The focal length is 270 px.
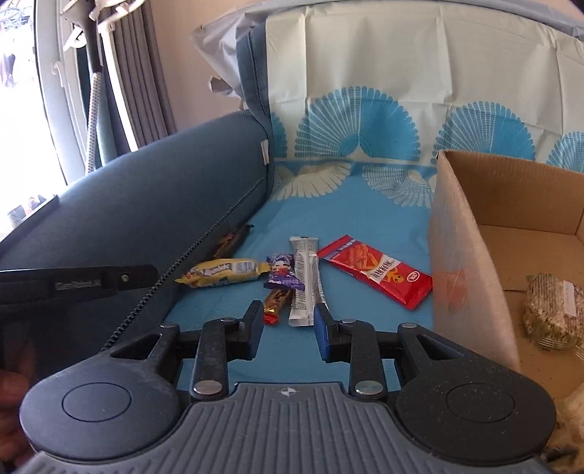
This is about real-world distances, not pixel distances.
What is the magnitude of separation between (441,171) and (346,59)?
1.221ft

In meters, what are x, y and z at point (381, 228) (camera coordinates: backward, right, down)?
(-0.388, 0.138, -0.024)

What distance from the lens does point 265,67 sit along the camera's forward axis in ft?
1.746

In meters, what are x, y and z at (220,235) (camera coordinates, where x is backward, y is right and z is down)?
(-0.424, -0.109, -0.015)

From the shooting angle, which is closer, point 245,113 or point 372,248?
point 372,248

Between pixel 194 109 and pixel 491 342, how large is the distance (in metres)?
1.009

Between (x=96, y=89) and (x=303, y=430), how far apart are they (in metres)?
0.802

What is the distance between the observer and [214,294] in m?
0.324

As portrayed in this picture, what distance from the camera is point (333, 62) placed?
0.479m

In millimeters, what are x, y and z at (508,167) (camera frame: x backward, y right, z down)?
(-256, 283, -99)

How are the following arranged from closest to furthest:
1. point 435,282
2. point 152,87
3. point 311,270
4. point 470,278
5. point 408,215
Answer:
point 470,278 < point 435,282 < point 311,270 < point 408,215 < point 152,87

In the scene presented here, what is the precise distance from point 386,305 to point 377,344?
0.215 m

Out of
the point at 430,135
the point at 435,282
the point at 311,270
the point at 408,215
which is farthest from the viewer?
the point at 430,135

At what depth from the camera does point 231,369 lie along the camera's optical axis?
23.1cm

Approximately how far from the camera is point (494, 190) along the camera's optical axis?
0.923 ft

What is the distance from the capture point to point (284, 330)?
0.265 metres

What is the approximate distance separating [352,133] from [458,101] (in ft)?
0.814

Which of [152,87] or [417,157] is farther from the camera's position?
[152,87]

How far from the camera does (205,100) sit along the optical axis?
0.808m

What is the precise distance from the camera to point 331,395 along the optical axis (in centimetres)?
5.4

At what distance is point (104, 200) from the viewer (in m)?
0.245

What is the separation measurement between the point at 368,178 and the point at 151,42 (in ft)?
2.986
